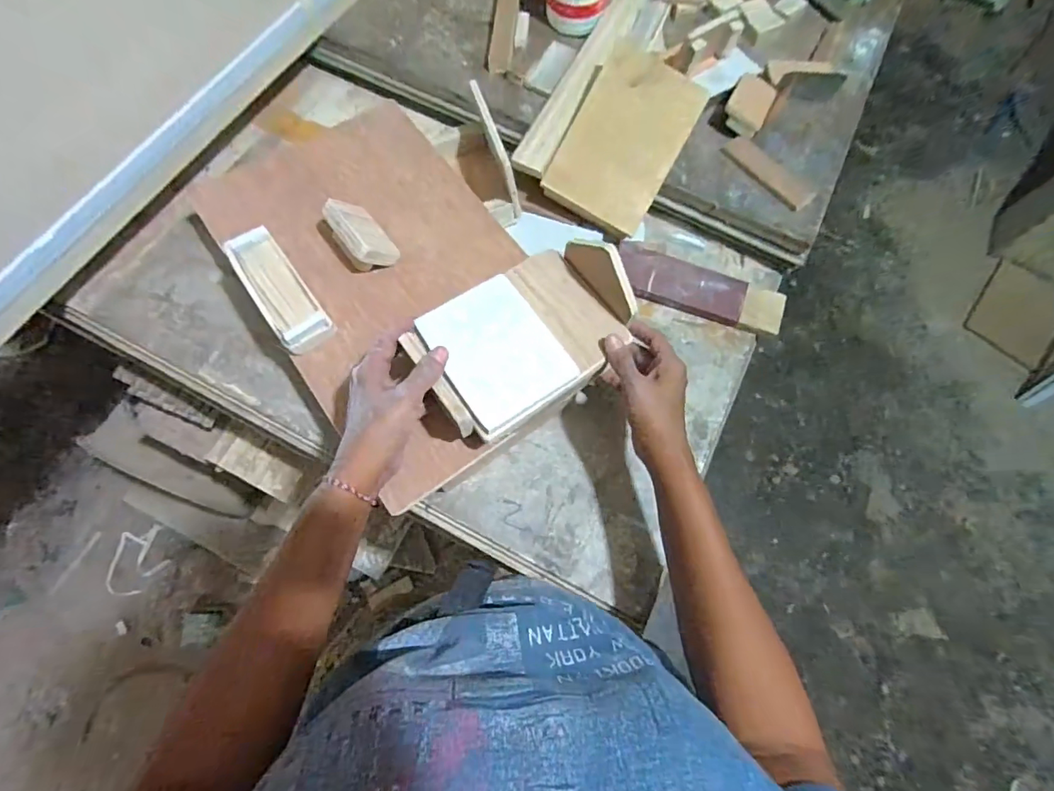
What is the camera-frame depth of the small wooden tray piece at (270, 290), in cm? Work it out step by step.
Opposite edges: (238, 235), (316, 345)
Physical span parallel to the image plane ≈ 12.6 cm
Span in the image = √((316 - 238)² + (345 - 235)²) = 135 px
Focal length ≈ 490 px
Depth = focal length × physical span / span in the image = 490 × 12.6 / 135 = 45.7 cm
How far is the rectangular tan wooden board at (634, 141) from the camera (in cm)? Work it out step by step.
Opposite edges: (662, 58), (575, 213)
Physical span parallel to the image plane ≈ 19.9 cm
Span in the image = √((662 - 575)² + (213 - 58)²) = 178 px
Depth = focal length × physical span / span in the image = 490 × 19.9 / 178 = 54.8 cm
